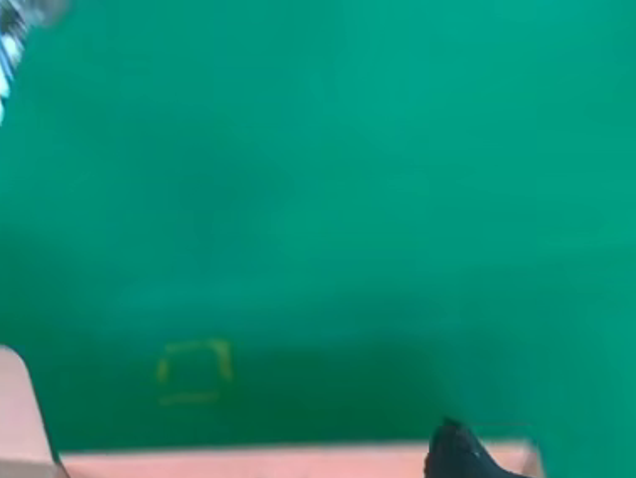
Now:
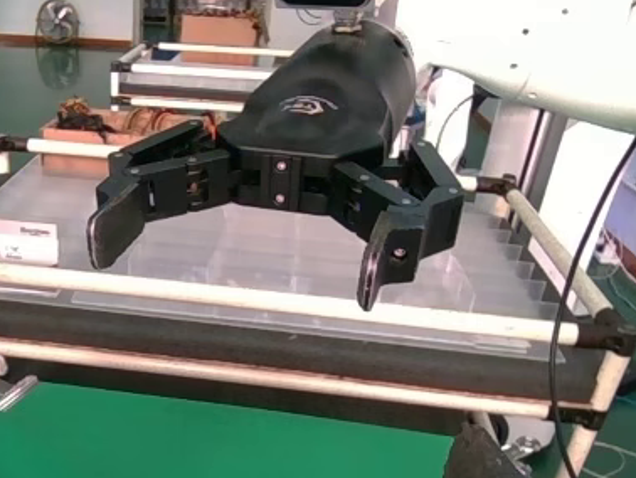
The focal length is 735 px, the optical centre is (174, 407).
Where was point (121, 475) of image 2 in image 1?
[237, 60]
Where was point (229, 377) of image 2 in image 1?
out of view
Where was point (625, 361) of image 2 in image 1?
out of view
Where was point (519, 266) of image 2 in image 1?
out of view
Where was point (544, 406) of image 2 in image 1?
out of view
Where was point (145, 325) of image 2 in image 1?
out of view
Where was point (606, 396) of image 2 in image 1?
out of view
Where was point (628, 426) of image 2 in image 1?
out of view
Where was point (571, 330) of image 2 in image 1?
out of view
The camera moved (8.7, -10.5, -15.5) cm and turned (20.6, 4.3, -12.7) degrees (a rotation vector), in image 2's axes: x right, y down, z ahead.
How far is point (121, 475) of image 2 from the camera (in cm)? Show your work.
Same point in image 1: (237, 60)
Lens distortion: small
Without the rotation = (237, 60) rotated by (-20.6, -4.3, 12.7) degrees = (218, 360)
Disparity in y = 360 − 475 = -115 px
Pixels from centre = 360 − 407 = -47 px
Depth = (focal length × move down − pixels from centre × move ahead) / disparity = (735 × (-10.5) − (-47) × (-15.5)) / (-115) = (-7717.5 − 728.5) / (-115) = -8446 / (-115) = 73.4 cm
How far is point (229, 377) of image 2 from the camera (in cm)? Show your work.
Same point in image 1: out of view, so can't triangulate
Depth by eye ≈ 100.1 cm
